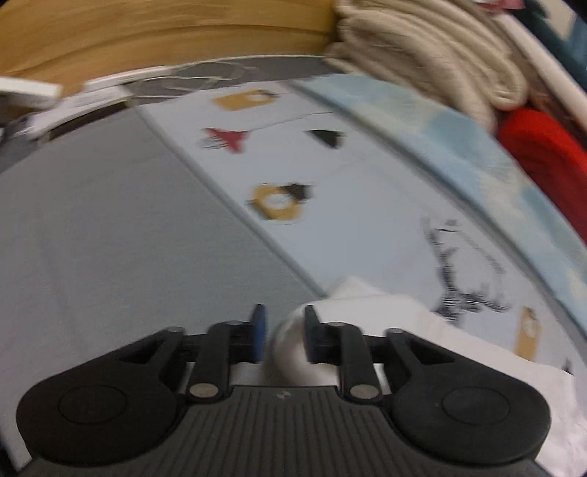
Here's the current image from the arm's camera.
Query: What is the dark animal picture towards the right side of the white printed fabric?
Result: A deer with antlers
Query: what depth is pixel 241,185 at
Give it in inches. Use a full sentence.
Result: From where the picture was taken, pixel 241,185 is about 12.3 inches away.
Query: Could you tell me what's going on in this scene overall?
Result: A black gripper is in the foreground, with a bunched-up bit of white fabric by its fingers. Behind it lies white cloth printed with little pictures on a grey surface, next to a light blue patterned strip. Further back there are beige and red fabrics and a curved wooden edge.
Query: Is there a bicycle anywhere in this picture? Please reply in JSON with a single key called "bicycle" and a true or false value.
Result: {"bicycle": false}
Query: Need depth of the printed bedsheet at 330,205 from the camera. Give it in inches. Use a full sentence.
Result: Measured from the camera, the printed bedsheet at 330,205 is 12.8 inches away.
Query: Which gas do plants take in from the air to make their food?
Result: Carbon dioxide
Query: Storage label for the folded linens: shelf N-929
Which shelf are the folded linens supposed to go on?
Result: The folded linens should go on shelf N-929.
Query: Taking depth into account, what's the distance between pixel 223,130 and pixel 503,168 in inches? Use a full sentence.
Result: The Euclidean distance from pixel 223,130 to pixel 503,168 measures 23.5 inches.
